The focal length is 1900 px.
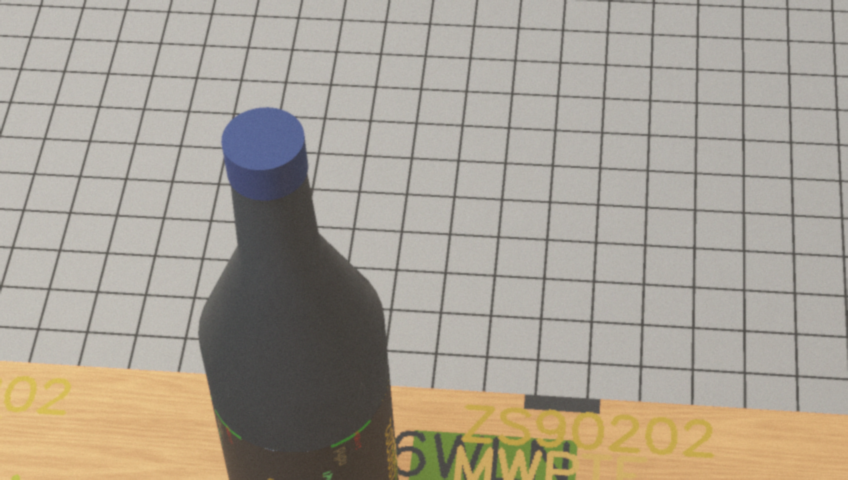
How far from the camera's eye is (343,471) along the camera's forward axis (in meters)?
0.799

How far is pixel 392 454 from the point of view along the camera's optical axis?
83.5cm

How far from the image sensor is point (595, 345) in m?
1.870

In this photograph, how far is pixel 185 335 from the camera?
1894 millimetres

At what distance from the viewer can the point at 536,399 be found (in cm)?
96.9

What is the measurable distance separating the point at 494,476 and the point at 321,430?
7.60 inches

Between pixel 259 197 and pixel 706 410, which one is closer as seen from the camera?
pixel 259 197

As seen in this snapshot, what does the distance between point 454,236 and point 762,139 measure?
352 millimetres

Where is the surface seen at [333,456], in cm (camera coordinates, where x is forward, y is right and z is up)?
(78.6, -3.7, -8.9)

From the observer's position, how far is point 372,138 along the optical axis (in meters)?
2.047

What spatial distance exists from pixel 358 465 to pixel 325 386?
0.066 metres

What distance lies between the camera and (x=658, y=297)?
1903mm

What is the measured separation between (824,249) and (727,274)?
10.5cm

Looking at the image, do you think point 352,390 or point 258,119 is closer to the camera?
point 258,119

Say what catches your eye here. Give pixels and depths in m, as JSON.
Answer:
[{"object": "bottle", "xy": [292, 327], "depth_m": 0.733}]

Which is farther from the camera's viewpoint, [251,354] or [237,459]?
[237,459]

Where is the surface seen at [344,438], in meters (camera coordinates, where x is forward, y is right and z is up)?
(0.781, -0.033, -0.081)

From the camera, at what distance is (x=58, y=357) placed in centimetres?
188.3
